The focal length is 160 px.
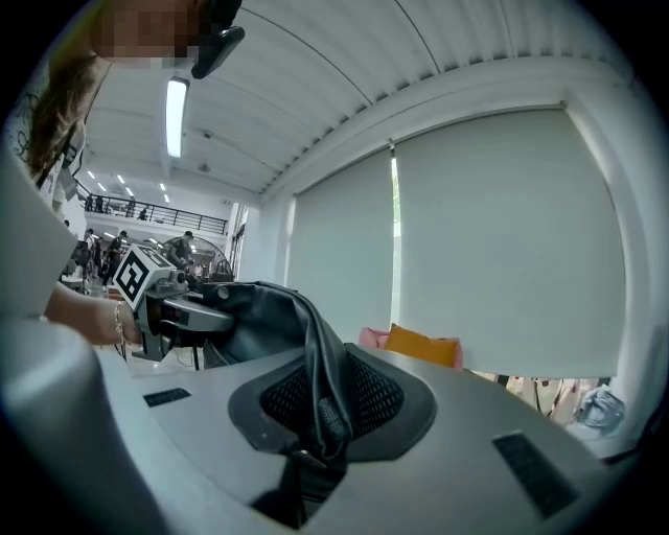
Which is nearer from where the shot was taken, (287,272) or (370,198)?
(370,198)

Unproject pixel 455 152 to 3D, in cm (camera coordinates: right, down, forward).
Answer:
(95.1, -90.9, 91.3)

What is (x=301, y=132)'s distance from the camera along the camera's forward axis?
1.553m

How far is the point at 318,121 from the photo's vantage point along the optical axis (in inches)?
55.51

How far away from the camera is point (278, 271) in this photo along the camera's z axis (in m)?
2.308

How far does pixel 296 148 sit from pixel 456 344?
262.4cm

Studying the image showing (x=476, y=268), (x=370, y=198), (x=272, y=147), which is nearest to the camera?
(x=476, y=268)

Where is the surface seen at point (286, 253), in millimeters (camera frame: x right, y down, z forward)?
(-756, -199, 2395)

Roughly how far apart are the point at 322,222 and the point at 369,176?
2.532 ft

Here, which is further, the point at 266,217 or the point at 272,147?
the point at 266,217

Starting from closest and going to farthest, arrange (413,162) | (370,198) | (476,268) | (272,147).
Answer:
(476,268)
(413,162)
(370,198)
(272,147)

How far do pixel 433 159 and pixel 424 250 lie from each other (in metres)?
0.788

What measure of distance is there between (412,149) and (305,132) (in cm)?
125.8

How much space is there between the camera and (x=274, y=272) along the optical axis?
2.264 metres

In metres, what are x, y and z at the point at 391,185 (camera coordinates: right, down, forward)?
(0.511, -0.738, 1.310)

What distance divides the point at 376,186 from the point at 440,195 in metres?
0.617

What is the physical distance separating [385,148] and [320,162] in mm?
848

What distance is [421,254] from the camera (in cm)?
109.1

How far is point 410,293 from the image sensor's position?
1123 mm

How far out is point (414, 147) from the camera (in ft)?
3.799

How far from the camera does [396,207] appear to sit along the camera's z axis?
1.264 m

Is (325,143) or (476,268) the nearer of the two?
(476,268)

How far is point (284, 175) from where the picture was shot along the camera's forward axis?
2.285 metres
